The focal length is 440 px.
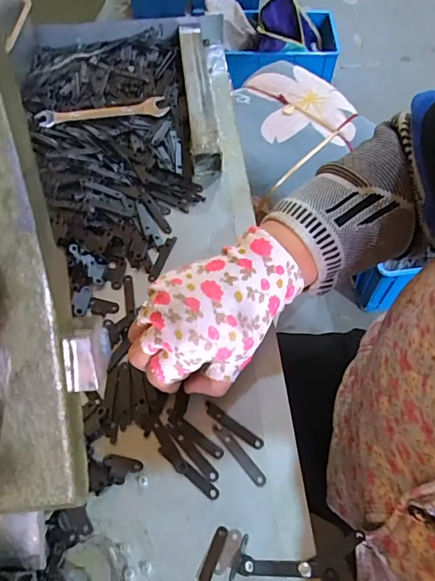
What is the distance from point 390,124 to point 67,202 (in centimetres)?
30.9

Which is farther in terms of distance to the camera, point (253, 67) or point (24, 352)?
point (253, 67)

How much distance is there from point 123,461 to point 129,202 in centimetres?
24.8

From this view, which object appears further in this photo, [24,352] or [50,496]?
[50,496]

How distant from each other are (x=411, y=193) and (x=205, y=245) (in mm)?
188

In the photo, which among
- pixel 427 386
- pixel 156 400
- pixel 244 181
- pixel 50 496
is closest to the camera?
pixel 50 496

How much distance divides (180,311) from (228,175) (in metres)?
0.233

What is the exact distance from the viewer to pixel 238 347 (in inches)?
12.01

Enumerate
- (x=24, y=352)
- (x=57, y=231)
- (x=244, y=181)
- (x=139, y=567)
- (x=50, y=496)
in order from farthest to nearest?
(x=244, y=181) → (x=57, y=231) → (x=139, y=567) → (x=50, y=496) → (x=24, y=352)

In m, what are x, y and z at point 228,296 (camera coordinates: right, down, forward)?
(0.007, 0.004, 0.300)

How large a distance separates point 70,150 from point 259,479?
1.228 ft

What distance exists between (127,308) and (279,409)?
15.6 cm

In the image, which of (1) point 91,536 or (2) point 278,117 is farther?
(2) point 278,117

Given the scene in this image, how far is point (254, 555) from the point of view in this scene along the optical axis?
294 millimetres

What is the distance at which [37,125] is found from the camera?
0.501 m

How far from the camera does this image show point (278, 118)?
905 millimetres

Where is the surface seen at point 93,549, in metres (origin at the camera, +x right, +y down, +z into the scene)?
(-0.081, 0.169, 0.290)

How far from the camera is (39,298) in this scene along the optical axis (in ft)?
0.434

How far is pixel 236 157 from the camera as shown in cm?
50.1

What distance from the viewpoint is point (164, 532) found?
304 millimetres

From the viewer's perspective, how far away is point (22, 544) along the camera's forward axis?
0.601ft

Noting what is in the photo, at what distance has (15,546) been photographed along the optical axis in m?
0.181

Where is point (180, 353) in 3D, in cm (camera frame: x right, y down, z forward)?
(-2.4, 4.2, 29.3)
